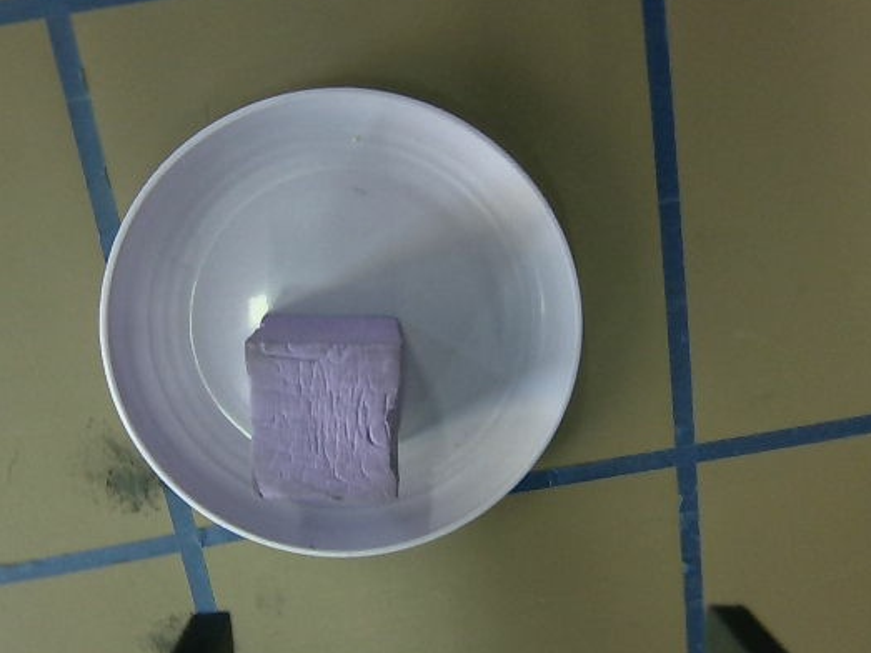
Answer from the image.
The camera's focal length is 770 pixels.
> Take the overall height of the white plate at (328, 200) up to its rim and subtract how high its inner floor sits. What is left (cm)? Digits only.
2.3
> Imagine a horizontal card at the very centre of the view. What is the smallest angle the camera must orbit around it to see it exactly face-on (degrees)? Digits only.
14
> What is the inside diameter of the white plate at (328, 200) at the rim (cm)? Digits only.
18.7
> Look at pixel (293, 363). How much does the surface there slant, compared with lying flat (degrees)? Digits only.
9
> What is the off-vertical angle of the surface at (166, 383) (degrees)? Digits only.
55
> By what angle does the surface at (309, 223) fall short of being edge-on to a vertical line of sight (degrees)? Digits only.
87
